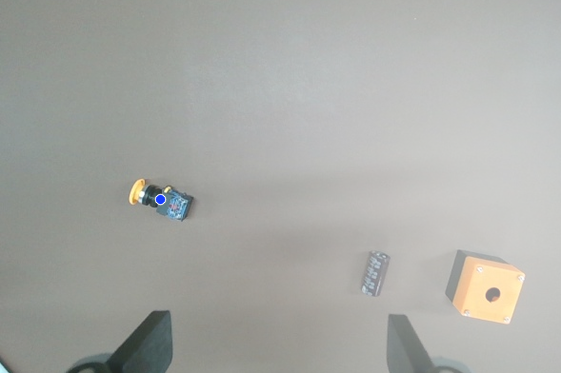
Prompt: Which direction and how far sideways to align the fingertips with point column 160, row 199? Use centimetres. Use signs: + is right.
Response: -19.0

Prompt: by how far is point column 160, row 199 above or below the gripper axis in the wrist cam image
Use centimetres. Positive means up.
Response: 0.5

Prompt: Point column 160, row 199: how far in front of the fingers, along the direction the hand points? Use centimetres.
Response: 35.2

